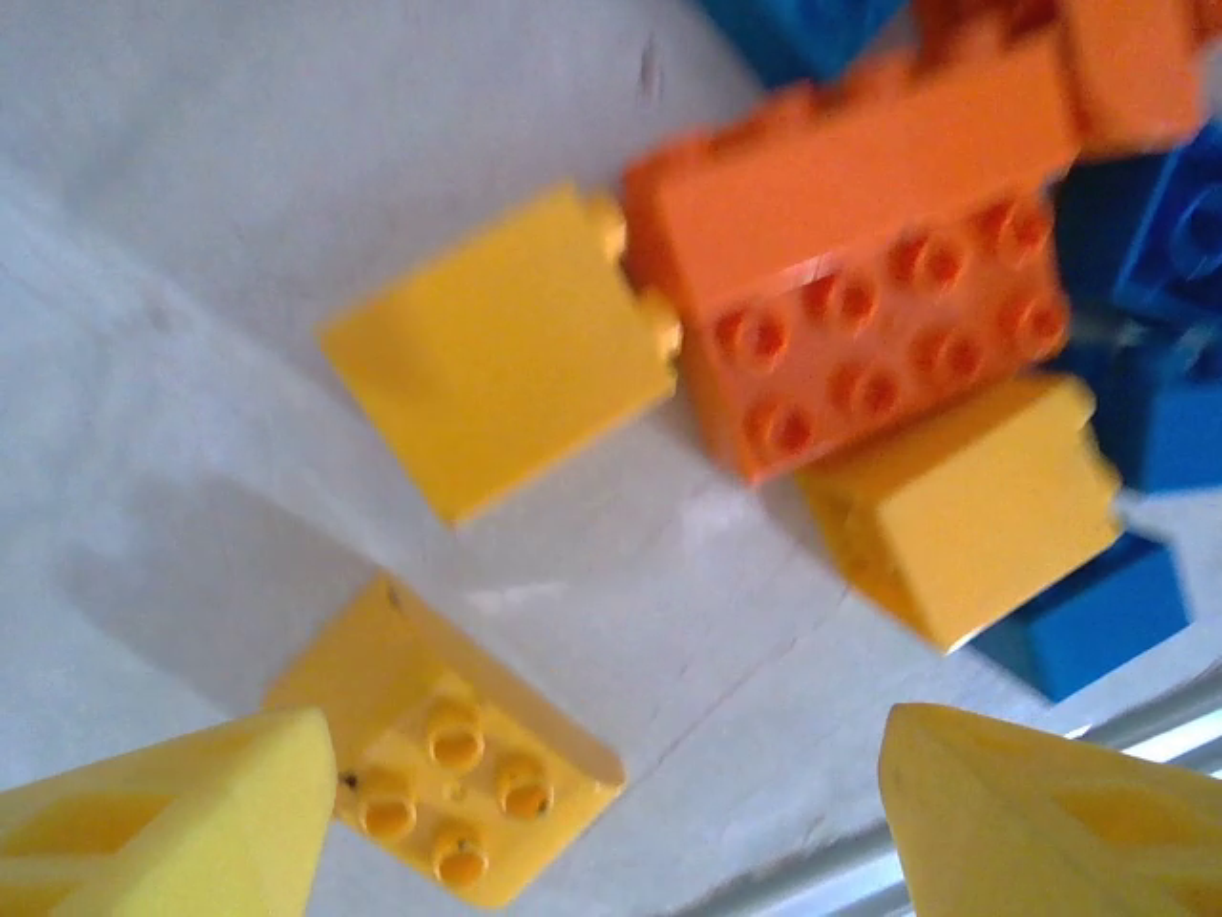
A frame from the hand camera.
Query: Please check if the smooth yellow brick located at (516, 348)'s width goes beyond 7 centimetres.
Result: No
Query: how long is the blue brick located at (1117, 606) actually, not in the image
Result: Approximately 3.3 centimetres
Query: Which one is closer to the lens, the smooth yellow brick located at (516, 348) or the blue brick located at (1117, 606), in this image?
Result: The smooth yellow brick
